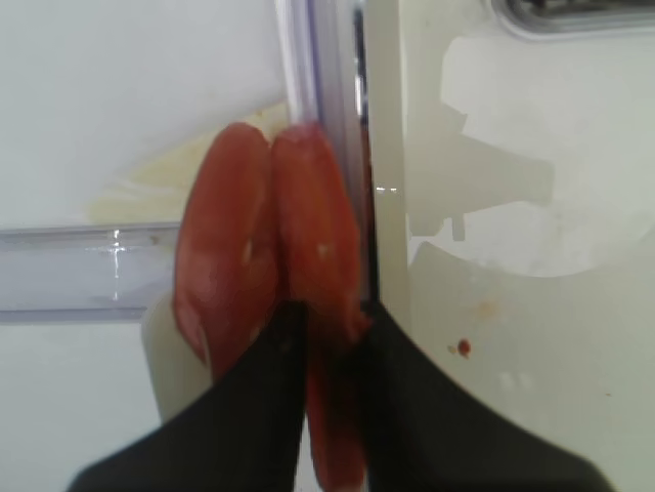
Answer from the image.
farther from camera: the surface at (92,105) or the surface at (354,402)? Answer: surface at (92,105)
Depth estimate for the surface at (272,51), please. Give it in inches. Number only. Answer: 5.6
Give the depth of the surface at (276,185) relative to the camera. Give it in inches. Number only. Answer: 4.6
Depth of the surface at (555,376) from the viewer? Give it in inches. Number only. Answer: 6.5
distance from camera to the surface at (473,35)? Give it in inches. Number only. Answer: 5.2
